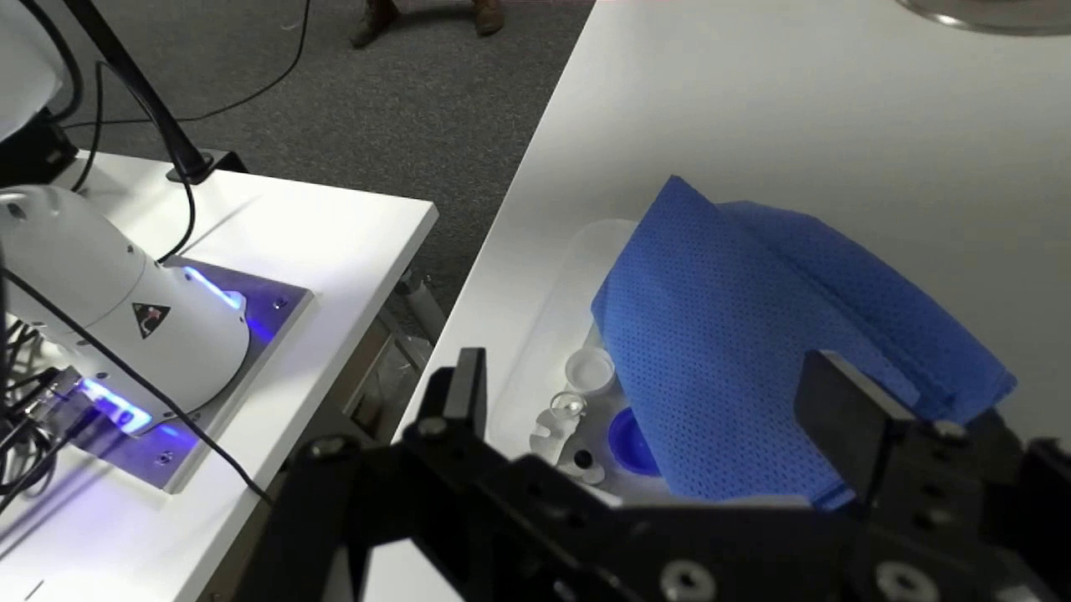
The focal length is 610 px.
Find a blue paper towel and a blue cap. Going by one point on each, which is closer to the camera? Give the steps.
Blue paper towel: pixel (741, 287), depth ≈ 30.5 cm
Blue cap: pixel (630, 448), depth ≈ 33.8 cm
Depths: 30.5 < 33.8
Answer: blue paper towel
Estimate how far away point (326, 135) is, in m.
2.30
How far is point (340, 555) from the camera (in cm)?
8.7
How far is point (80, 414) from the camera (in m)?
0.64
